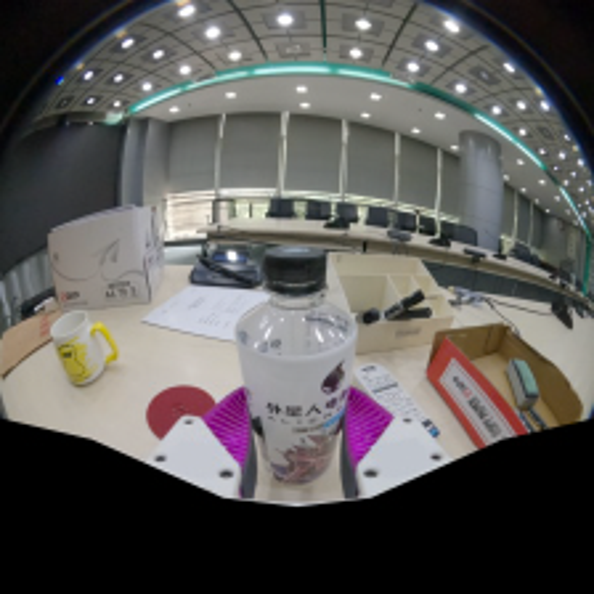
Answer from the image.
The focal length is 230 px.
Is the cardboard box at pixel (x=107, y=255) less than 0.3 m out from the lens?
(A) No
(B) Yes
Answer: A
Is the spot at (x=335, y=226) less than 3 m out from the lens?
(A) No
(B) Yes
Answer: B
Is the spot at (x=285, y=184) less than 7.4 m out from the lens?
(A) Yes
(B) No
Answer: A
